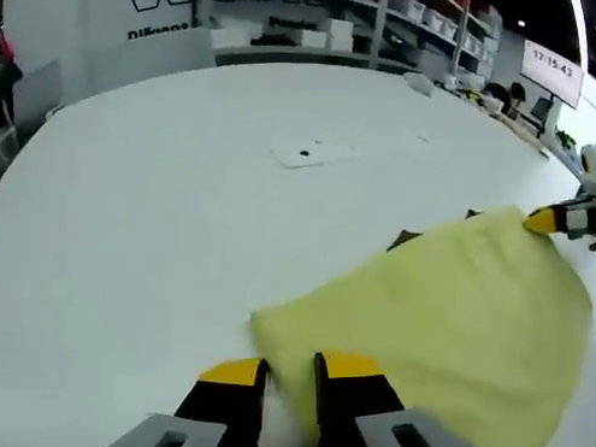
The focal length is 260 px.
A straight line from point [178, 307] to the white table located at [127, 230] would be nine centimetres long.
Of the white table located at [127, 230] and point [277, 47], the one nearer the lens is the white table located at [127, 230].
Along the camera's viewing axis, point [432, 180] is twenty-eight centimetres out.
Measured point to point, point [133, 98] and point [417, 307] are sixty-one centimetres apart.
